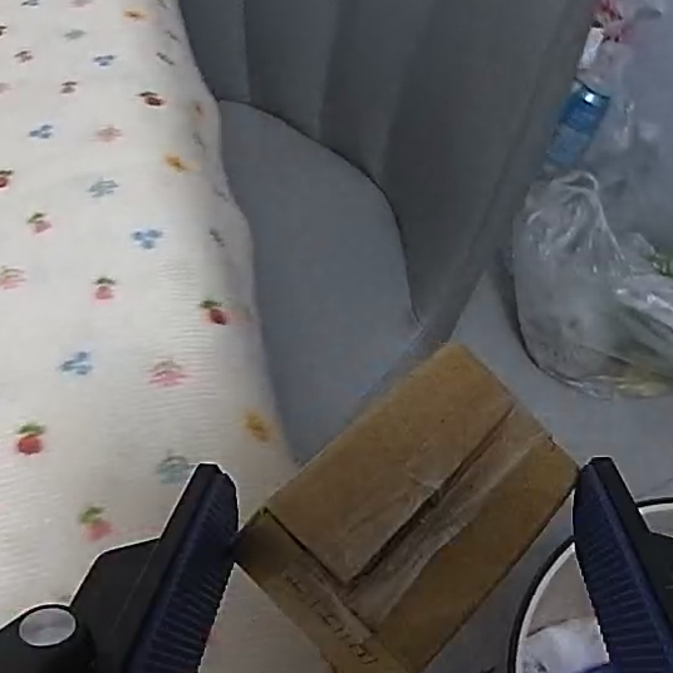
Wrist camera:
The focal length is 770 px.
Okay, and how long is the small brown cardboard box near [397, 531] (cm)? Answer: 4.8 cm.
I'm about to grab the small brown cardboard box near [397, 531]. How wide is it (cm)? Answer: 3.1 cm.
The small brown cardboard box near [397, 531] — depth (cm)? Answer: 10.2 cm.
